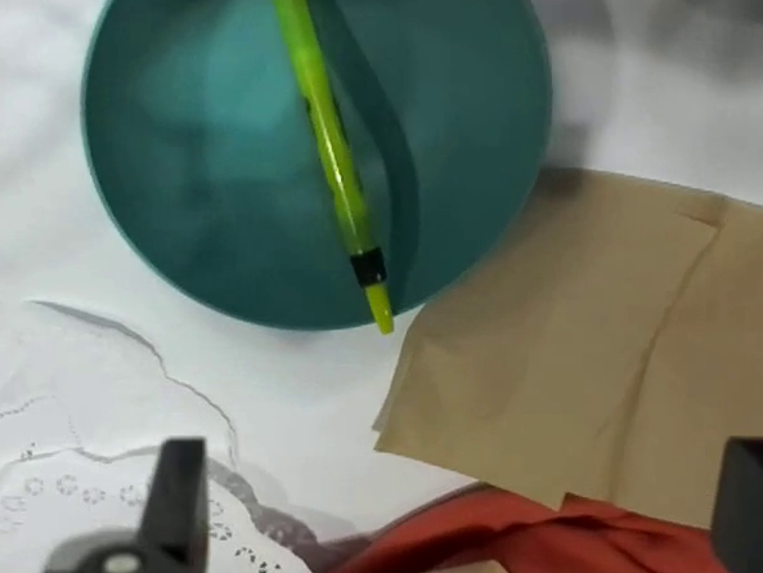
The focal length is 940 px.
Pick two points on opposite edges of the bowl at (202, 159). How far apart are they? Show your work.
Actual size ≈ 16.9 cm
Edges: (82, 114), (548, 114)
Size in the image = 548 − 82 = 466 px
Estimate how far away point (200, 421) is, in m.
0.50
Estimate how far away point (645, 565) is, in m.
0.55
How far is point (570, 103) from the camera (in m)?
0.41
